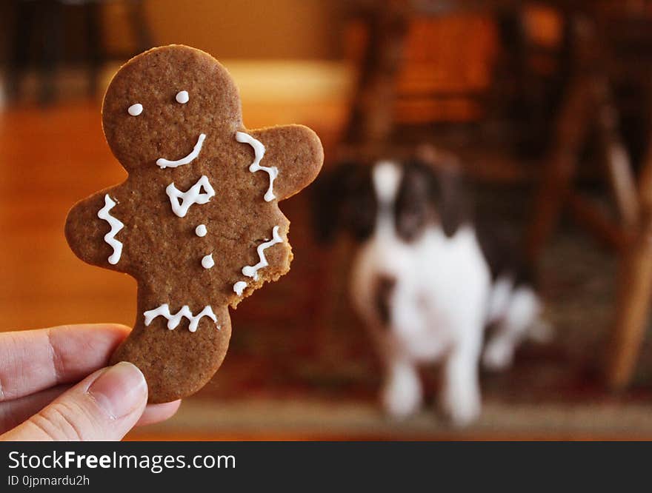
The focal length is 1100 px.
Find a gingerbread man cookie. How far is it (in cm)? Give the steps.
Position in the image: (190, 211)
Opposite edges: (178, 397), (198, 51)
Size in the image = √((198 − 178)² + (397 − 51)²) = 347 px
Physical size ≈ 10.2 cm
Depth = focal length × physical size ÷ size in the image = 1100 × 10.2 ÷ 347 = 32.3 cm
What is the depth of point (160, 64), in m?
0.319
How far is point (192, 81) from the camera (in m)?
0.319
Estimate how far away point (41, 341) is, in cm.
36.0
